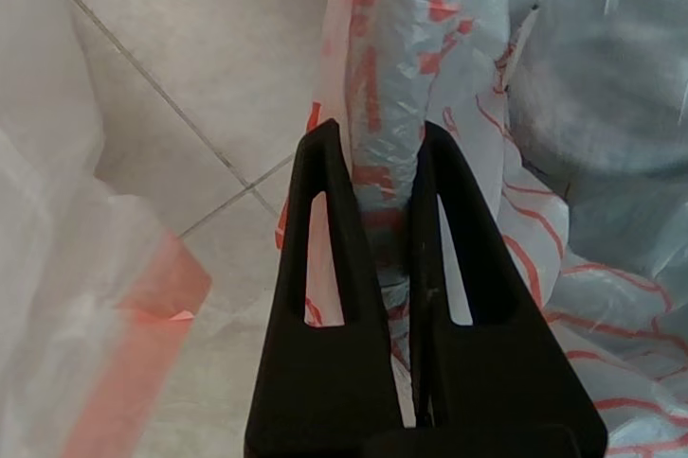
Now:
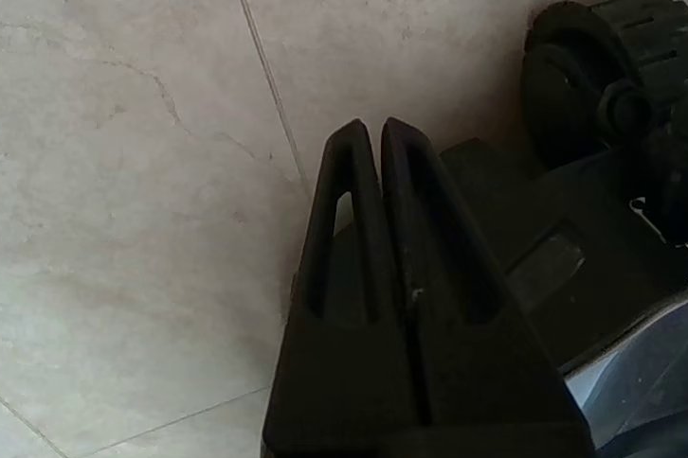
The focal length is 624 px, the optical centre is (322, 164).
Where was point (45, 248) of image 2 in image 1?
out of view
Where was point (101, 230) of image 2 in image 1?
out of view
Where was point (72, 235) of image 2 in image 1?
out of view
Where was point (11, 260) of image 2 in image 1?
out of view
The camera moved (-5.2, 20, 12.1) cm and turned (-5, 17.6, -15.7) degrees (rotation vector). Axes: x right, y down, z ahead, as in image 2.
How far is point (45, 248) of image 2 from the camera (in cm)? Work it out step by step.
In image 1: out of view, so can't triangulate
Depth ≈ 44.9 cm
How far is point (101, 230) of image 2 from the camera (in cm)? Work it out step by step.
In image 1: out of view, so can't triangulate
Depth ≈ 45.2 cm
